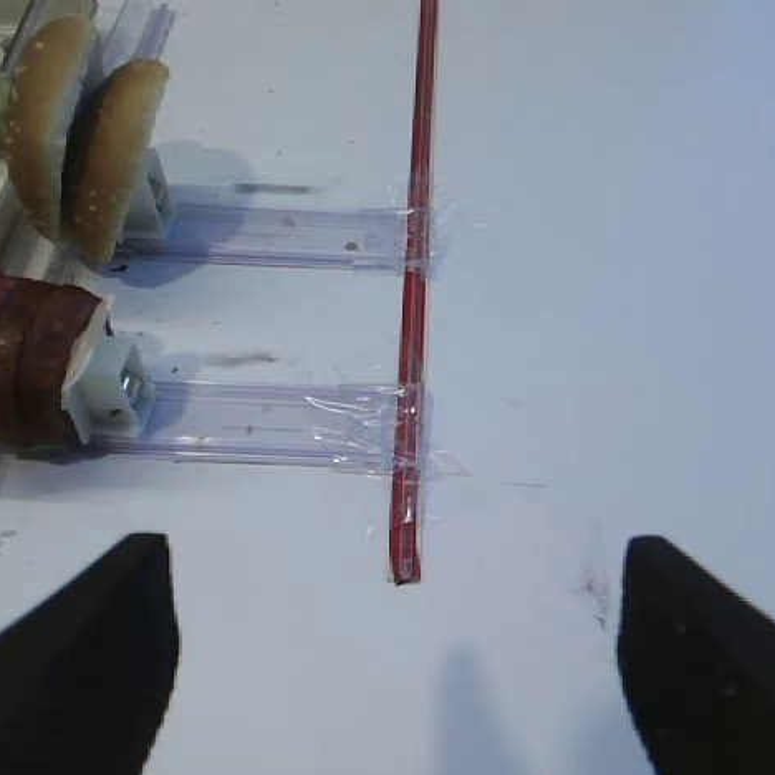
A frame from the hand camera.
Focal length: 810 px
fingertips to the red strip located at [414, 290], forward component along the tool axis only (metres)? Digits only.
0.270
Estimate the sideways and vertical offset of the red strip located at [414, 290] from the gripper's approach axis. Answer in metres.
right: 0.010, down: 0.030
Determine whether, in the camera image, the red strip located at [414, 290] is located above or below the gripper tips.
above
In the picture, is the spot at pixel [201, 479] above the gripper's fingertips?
yes
